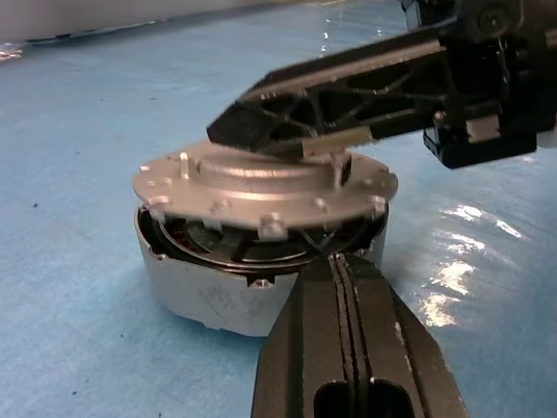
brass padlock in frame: no
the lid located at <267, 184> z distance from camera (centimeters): 12.2
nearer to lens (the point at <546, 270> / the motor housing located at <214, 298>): motor housing located at <214, 298>
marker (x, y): can't see any marker
